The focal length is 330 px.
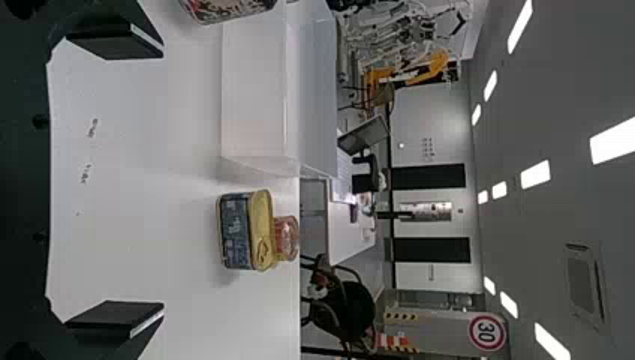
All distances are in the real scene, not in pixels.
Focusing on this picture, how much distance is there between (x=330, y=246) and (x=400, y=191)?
6.499m

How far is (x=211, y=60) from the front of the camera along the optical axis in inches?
17.17

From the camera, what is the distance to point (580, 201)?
3548 millimetres

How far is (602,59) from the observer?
3.072m

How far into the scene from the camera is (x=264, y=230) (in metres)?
0.440

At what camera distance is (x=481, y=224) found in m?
7.242

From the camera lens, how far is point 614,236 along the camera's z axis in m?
3.002

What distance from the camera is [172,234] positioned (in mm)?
352

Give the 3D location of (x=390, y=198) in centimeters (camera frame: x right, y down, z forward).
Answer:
(156.9, 47.1, 756.5)

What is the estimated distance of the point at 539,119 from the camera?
4.512 m

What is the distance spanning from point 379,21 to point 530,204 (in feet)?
11.775

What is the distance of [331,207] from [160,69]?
1025 millimetres

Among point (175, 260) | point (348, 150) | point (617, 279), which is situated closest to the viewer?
point (175, 260)

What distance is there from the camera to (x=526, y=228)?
5.168 m

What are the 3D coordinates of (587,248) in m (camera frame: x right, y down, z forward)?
(2.827, 0.744, 3.435)

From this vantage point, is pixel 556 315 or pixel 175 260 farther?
pixel 556 315

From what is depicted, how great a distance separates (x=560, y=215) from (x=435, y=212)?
3.441 meters

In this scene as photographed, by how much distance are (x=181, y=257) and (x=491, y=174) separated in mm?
7328

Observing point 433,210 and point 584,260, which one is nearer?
point 584,260

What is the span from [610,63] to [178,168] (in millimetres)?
3971

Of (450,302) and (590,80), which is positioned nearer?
(590,80)

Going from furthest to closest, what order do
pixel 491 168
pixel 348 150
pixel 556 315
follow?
pixel 491 168 → pixel 556 315 → pixel 348 150

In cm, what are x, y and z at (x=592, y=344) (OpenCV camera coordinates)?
(289.4, 177.9, 347.0)
